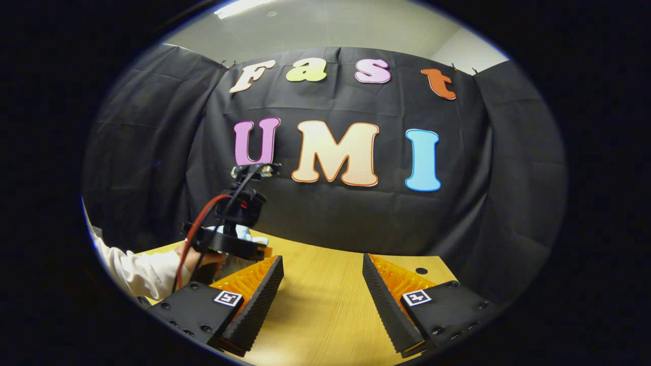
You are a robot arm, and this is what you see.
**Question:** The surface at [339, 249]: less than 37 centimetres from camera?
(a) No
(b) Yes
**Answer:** a

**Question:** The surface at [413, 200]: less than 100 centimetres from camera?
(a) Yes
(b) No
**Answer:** a

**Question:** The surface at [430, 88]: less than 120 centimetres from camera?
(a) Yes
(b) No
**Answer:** a

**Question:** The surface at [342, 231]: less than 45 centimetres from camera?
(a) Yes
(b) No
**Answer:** b

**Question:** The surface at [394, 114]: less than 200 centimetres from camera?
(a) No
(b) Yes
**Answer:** b

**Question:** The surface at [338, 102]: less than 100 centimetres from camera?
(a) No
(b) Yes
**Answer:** b

